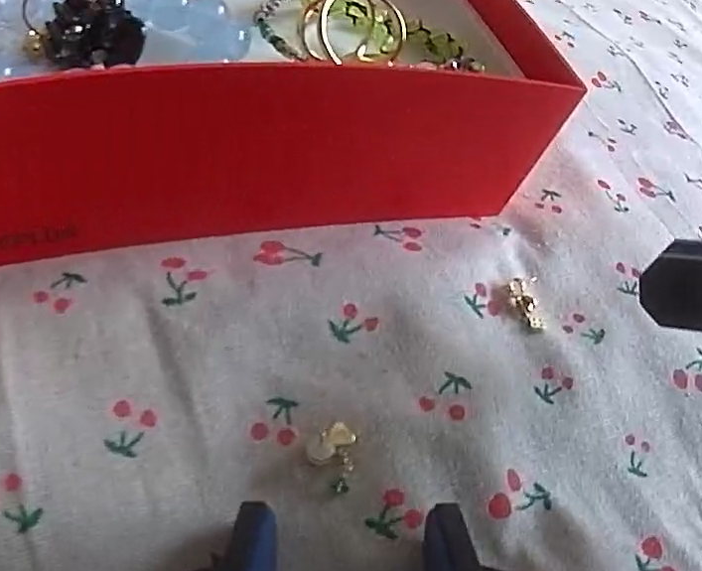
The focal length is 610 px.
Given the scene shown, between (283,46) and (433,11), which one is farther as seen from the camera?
(433,11)

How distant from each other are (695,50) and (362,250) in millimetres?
336

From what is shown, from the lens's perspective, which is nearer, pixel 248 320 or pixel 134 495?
pixel 134 495

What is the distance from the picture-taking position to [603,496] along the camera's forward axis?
0.137m

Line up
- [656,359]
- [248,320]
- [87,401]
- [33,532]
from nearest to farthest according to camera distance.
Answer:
[33,532] < [87,401] < [248,320] < [656,359]

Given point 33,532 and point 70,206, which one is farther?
point 70,206

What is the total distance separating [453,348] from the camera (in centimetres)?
15.2

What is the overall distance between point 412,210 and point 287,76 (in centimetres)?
6.6

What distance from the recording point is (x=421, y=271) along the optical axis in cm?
16.6

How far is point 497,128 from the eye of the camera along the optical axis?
0.157m

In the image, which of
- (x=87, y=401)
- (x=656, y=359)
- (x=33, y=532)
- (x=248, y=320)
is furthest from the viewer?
(x=656, y=359)

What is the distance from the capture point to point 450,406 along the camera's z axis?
141 millimetres

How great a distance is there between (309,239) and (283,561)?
0.085 metres

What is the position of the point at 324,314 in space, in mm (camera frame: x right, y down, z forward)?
(-7, 7, 149)

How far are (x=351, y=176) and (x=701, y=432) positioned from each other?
0.125 metres

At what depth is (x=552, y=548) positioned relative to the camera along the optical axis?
0.411ft

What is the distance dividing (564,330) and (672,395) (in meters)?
0.040

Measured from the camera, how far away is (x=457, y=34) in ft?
0.598

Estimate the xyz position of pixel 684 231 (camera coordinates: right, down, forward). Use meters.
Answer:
(0.126, -0.024, 0.209)

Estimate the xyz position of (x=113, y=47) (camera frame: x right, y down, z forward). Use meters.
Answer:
(-0.056, -0.059, 0.131)

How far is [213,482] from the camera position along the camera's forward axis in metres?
0.117

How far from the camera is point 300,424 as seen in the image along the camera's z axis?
0.130 m
